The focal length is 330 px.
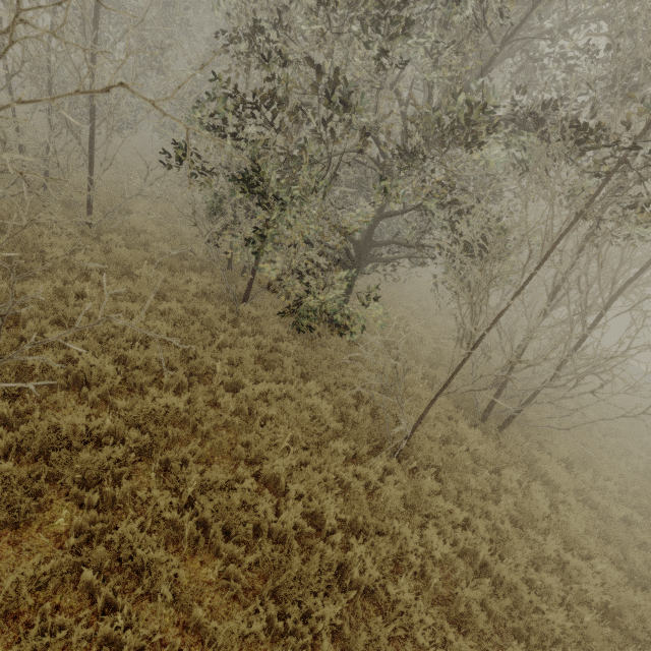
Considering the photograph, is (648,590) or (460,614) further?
(648,590)

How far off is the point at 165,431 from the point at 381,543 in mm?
3681

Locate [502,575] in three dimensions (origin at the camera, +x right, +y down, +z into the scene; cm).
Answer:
(277, 390, 509)

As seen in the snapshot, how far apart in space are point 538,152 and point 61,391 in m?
8.80

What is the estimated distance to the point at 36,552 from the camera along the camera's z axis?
354cm

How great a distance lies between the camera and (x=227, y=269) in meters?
10.8

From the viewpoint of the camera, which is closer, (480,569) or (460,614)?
(460,614)

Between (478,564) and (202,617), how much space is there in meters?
4.41

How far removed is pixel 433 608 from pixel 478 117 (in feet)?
23.0

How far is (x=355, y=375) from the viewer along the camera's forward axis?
8922 mm

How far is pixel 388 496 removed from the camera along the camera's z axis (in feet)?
18.6

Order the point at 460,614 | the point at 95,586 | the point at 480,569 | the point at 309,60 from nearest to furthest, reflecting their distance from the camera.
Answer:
the point at 95,586 → the point at 460,614 → the point at 309,60 → the point at 480,569

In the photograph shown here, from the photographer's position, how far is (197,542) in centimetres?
420

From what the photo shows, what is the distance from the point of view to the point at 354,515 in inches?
205

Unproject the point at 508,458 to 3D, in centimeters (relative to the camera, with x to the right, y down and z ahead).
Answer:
(447, 325, 797)

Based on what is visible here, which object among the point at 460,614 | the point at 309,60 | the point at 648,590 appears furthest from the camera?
the point at 648,590

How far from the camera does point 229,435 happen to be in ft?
19.2

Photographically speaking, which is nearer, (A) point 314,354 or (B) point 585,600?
(B) point 585,600

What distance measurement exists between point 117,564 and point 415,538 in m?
4.19

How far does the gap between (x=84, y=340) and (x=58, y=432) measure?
1.96 metres

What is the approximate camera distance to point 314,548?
459cm

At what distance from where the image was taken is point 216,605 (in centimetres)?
378

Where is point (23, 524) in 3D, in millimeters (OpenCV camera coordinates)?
(-3438, 2267, 3711)
